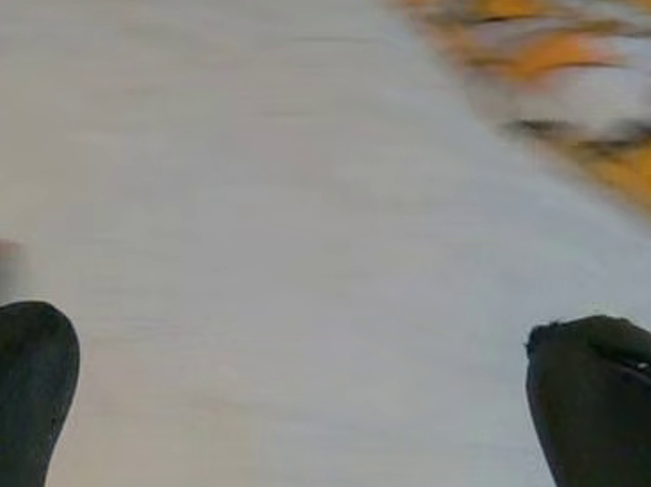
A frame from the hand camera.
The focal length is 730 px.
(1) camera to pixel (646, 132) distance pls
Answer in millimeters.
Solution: 508 mm
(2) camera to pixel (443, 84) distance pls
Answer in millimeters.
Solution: 619 mm
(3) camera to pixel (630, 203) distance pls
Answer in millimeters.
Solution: 492 mm
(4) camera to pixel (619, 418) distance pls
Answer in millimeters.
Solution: 82 mm
